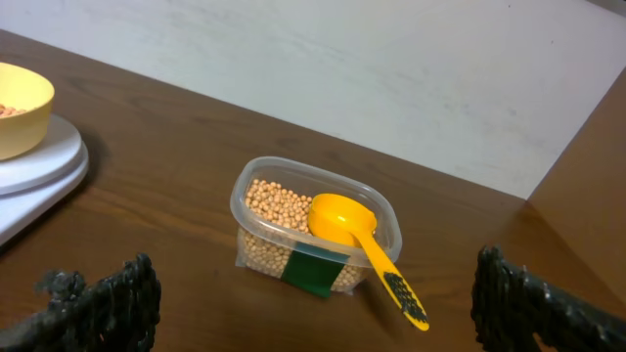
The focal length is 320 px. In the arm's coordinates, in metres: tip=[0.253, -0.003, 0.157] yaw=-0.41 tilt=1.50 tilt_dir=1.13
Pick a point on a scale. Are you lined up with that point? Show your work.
Scale: pixel (42, 174)
Going straight down, the gripper lands: below the picture
Offset right in the picture ≈ -0.200 m
Offset up in the picture ≈ 0.163 m
Picture right, in the arm's axes = (cos(yaw), sin(yaw)) = (cos(-0.41), sin(-0.41)) = (0.917, -0.399)
Picture up, in the arm's axes = (-sin(yaw), cos(yaw)) = (0.399, 0.917)
Move = offset right × picture right + offset up × picture up = -0.200 × (0.917, -0.399) + 0.163 × (0.399, 0.917) = (-0.118, 0.229) m
New position = tip + move = (0.253, -0.003) + (-0.118, 0.229) = (0.135, 0.226) m
Distance to move = √((-0.118)² + 0.229²) = 0.258 m
Lined up (within 0.02 m)? 0.258 ≥ 0.02, so no
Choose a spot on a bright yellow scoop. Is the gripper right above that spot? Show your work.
Bright yellow scoop: pixel (342, 221)
Going straight down, the gripper lands: below the picture
Offset right in the picture ≈ 0.057 m
Offset up in the picture ≈ 0.164 m
Picture right, in the arm's axes = (cos(yaw), sin(yaw)) = (cos(-0.41), sin(-0.41)) = (0.917, -0.399)
Picture up, in the arm's axes = (-sin(yaw), cos(yaw)) = (0.399, 0.917)
Move = offset right × picture right + offset up × picture up = 0.057 × (0.917, -0.399) + 0.164 × (0.399, 0.917) = (0.118, 0.128) m
New position = tip + move = (0.253, -0.003) + (0.118, 0.128) = (0.371, 0.125) m
Distance to move = √(0.118² + 0.128²) = 0.174 m
Lined up (within 0.02 m)? 0.174 ≥ 0.02, so no
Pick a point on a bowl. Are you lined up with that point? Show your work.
Bowl: pixel (26, 91)
Going straight down, the gripper lands: below the picture
Offset right in the picture ≈ -0.258 m
Offset up in the picture ≈ 0.232 m
Picture right, in the arm's axes = (cos(yaw), sin(yaw)) = (cos(-0.41), sin(-0.41)) = (0.917, -0.399)
Picture up, in the arm's axes = (-sin(yaw), cos(yaw)) = (0.399, 0.917)
Move = offset right × picture right + offset up × picture up = -0.258 × (0.917, -0.399) + 0.232 × (0.399, 0.917) = (-0.144, 0.316) m
New position = tip + move = (0.253, -0.003) + (-0.144, 0.316) = (0.109, 0.313) m
Distance to move = √((-0.144)² + 0.316²) = 0.347 m
Lined up (within 0.02 m)? 0.347 ≥ 0.02, so no
